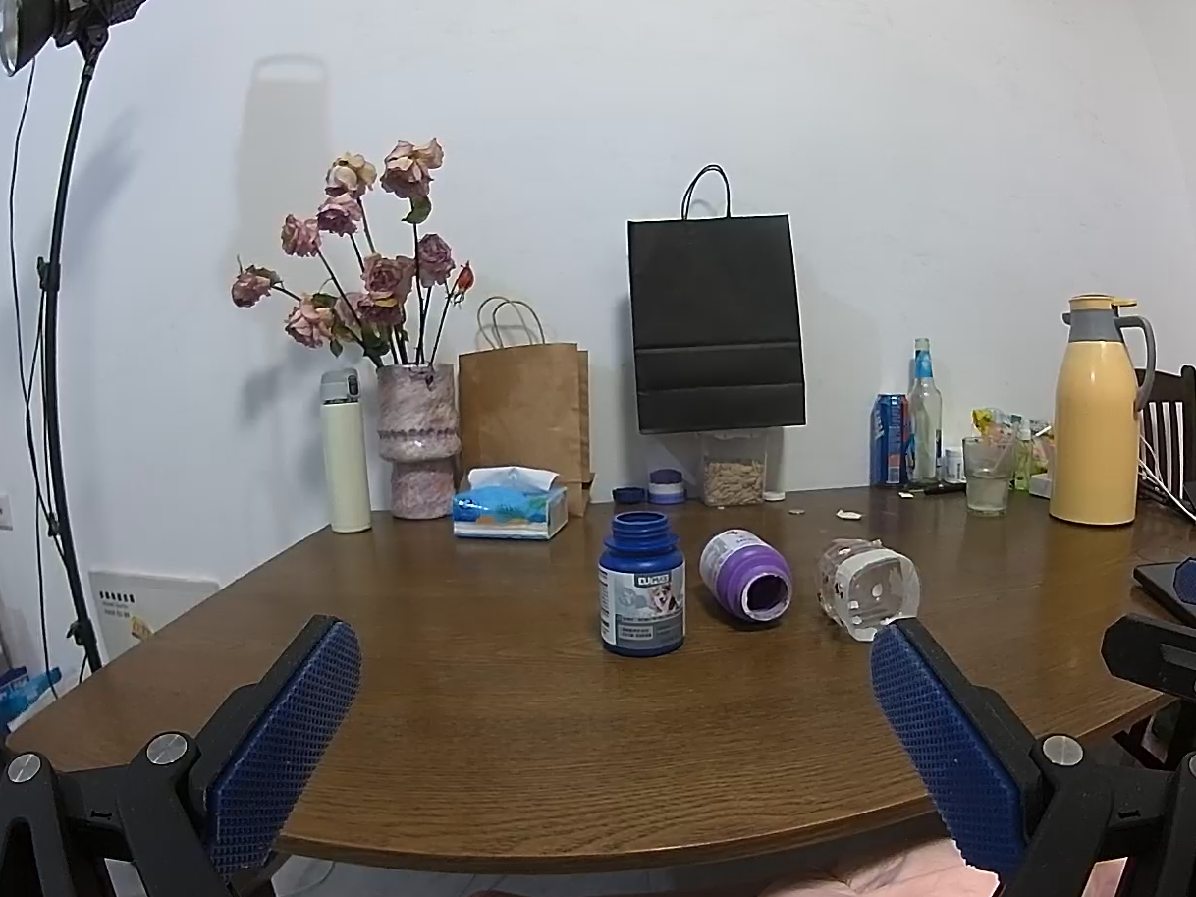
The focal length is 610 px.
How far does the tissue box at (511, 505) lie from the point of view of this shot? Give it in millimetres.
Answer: 764
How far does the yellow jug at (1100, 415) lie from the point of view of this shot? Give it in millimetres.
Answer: 606
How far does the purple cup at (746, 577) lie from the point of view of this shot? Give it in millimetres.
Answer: 449
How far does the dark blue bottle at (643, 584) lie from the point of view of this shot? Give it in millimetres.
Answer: 411
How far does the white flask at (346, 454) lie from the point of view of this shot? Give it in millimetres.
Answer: 810
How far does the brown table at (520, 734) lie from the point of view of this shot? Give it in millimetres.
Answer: 322
